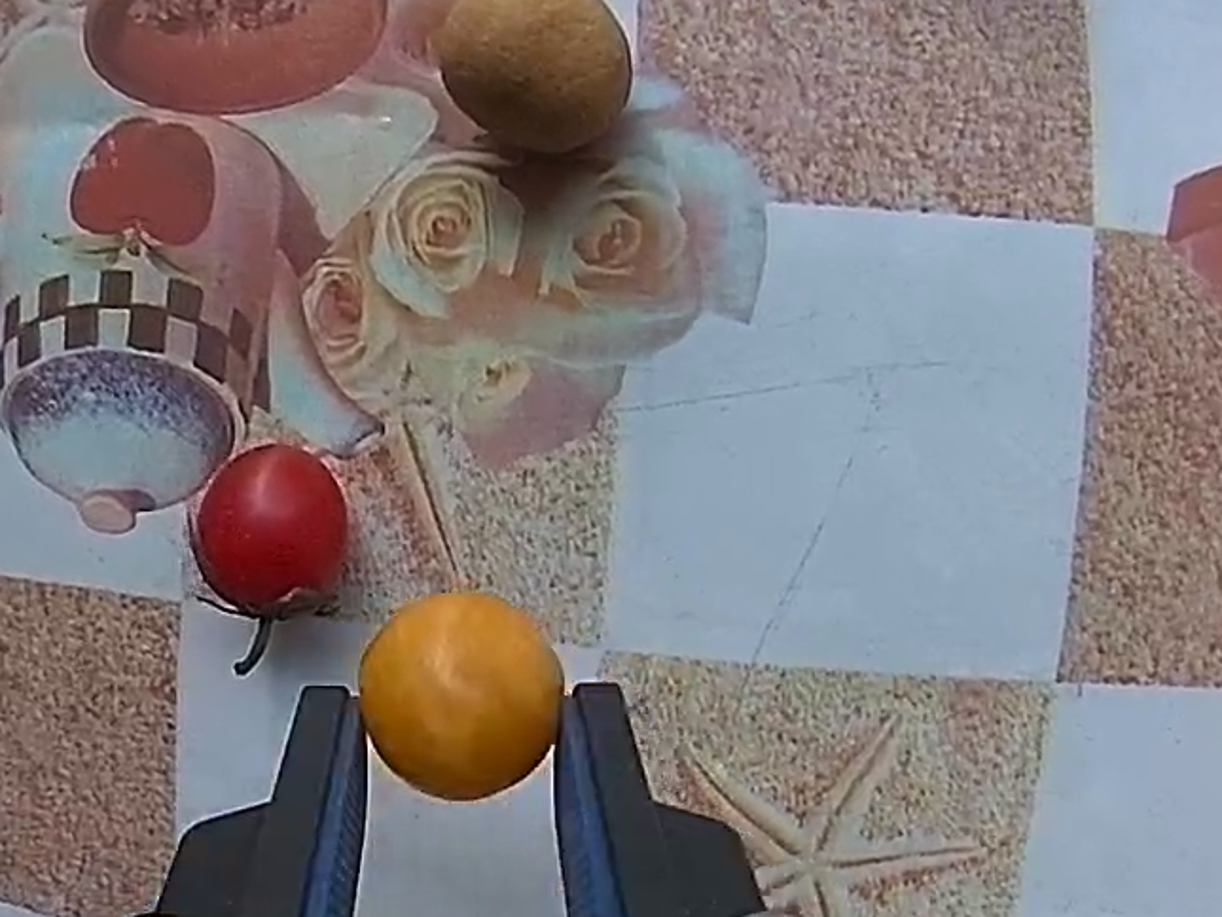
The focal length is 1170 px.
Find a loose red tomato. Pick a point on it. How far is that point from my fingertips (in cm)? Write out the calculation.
Where the fingertips would meet: at (462, 754), depth ~ 12.9 cm
Loose red tomato: at (271, 525), depth ~ 15.6 cm
Ahead = object depth - fingertip depth = 15.6 - 12.9 = 2.7 cm
Right of the fingertips ~ -2.5 cm
Down from the fingertips ~ -2.4 cm
Total distance = sqrt(ahead**2 + right**2 + down**2) = sqrt(2.7**2 + (-2.5)**2 + (-2.4)**2) = 4.4 cm
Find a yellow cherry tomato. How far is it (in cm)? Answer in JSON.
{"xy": [461, 694], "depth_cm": 11.3}
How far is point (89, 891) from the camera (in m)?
0.185
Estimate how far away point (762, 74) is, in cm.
15.4
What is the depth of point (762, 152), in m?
0.154
